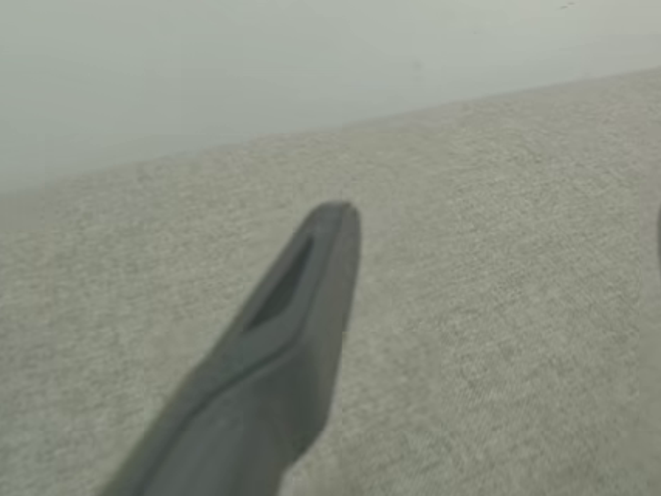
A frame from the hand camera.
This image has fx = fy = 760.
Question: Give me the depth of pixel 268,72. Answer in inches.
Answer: That's 18.0 in.

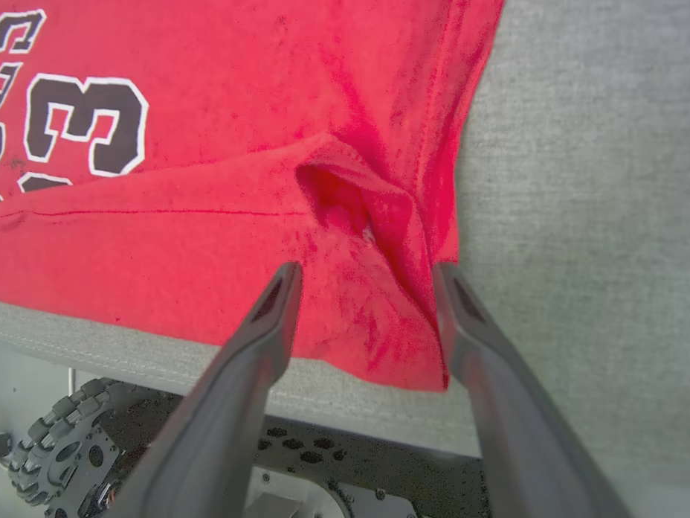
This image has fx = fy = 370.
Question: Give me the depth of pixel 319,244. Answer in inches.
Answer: That's 5.3 in.

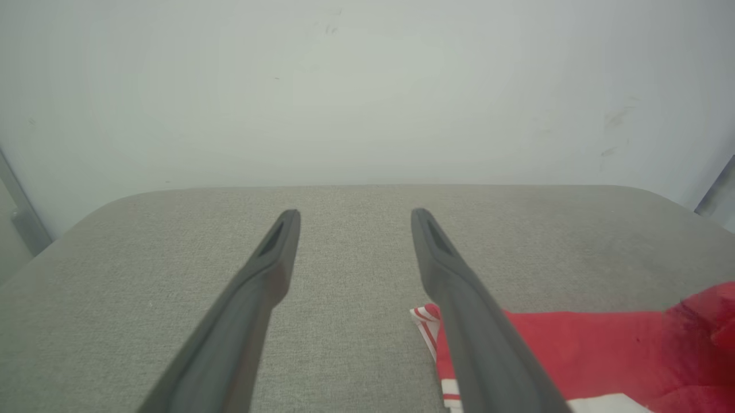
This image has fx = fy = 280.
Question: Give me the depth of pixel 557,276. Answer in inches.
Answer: That's 12.8 in.

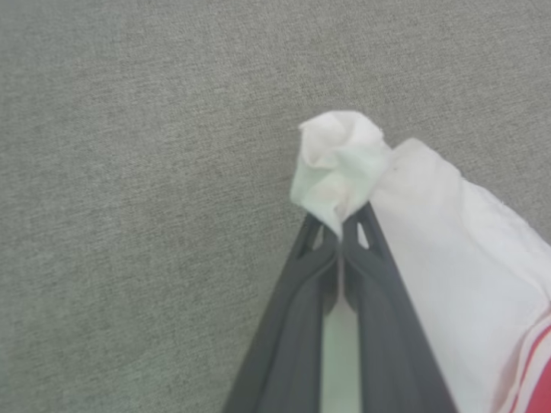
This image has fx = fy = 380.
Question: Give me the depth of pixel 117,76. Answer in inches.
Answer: That's 8.0 in.

